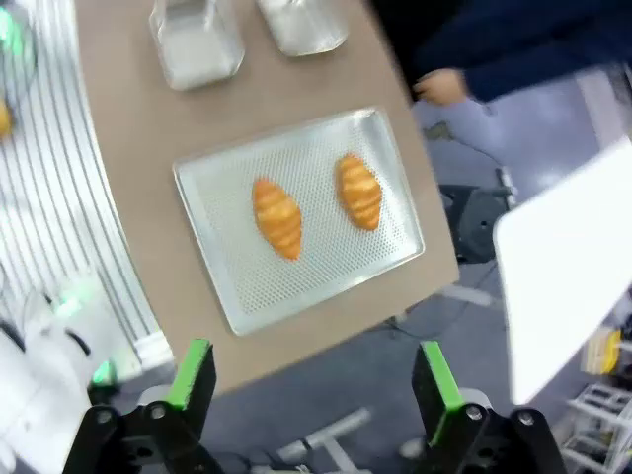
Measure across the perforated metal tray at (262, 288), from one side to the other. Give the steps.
True size: about 30.3 cm
Opposite edges: (276, 134), (332, 295)
Size in the image = sqrt((332 - 276)^2 + (295 - 134)^2) = 170 px
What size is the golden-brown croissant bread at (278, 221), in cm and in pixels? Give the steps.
True size: about 12.6 cm
Opposite edges: (271, 182), (286, 258)
Size in the image = sqrt((286 - 271)^2 + (258 - 182)^2) = 77 px
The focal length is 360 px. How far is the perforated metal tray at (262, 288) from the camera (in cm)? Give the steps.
Depth = focal length * true size / size in the image = 360 * 30.3 / 170 = 64.2 cm
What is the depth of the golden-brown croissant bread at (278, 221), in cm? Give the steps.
Depth = focal length * true size / size in the image = 360 * 12.6 / 77 = 58.9 cm
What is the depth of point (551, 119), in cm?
215.2
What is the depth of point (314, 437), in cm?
160.8
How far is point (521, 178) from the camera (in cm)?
202.4
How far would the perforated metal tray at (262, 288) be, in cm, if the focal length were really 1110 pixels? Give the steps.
Depth = focal length * true size / size in the image = 1110 * 30.3 / 170 = 197.8 cm
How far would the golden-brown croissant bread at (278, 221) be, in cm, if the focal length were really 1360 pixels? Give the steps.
Depth = focal length * true size / size in the image = 1360 * 12.6 / 77 = 222.5 cm
